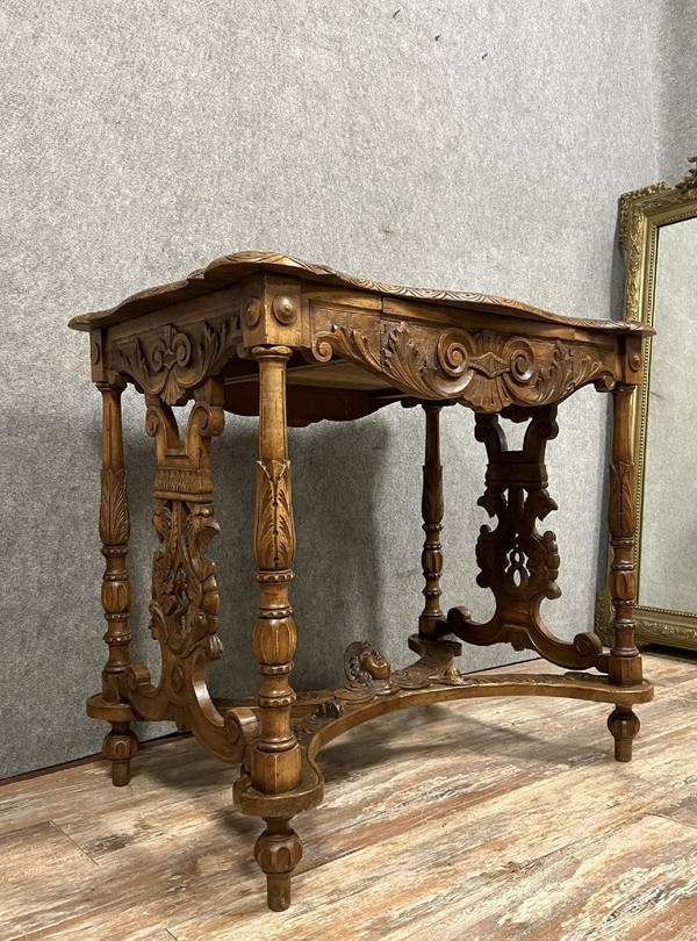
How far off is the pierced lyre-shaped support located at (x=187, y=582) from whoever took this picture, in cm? I'd say 195.1 cm.
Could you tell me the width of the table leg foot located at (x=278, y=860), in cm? That'd be about 6.0 cm.
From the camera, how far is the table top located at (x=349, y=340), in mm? It's 1773 mm away.
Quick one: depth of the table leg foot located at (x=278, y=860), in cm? It's 167.9 cm away.
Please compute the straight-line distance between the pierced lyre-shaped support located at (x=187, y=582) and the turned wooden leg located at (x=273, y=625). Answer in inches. The distance is about 11.3 in.
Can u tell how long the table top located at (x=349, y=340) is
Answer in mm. I'd put the table top located at (x=349, y=340) at 845 mm.
